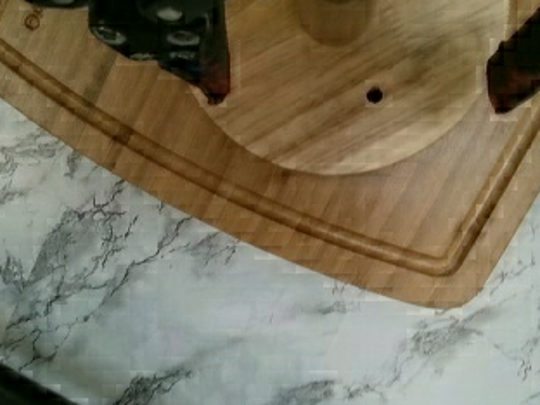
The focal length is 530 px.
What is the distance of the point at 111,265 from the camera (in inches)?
11.43

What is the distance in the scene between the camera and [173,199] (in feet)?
0.873

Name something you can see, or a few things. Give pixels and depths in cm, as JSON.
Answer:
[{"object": "disc", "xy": [348, 118], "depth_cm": 23.1}, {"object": "board", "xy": [141, 144], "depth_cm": 26.5}]

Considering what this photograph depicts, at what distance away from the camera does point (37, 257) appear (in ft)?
0.960

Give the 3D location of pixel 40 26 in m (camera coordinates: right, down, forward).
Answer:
(-0.114, -0.087, 0.262)

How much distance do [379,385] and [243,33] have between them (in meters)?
0.193

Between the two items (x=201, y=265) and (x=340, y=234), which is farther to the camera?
(x=201, y=265)

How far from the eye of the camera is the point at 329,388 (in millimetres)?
290

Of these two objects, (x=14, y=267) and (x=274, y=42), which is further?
(x=14, y=267)

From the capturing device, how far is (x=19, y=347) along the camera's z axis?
299mm

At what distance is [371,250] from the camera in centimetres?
26.2

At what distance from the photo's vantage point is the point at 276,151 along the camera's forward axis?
0.779 feet

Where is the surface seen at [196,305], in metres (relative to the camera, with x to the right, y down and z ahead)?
(-0.040, 0.056, 0.290)

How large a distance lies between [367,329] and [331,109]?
12.3 cm

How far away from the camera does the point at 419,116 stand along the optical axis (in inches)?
9.03

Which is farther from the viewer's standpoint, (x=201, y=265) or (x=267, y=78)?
(x=201, y=265)

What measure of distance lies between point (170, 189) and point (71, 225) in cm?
6.6

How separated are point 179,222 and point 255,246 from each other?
0.043 meters
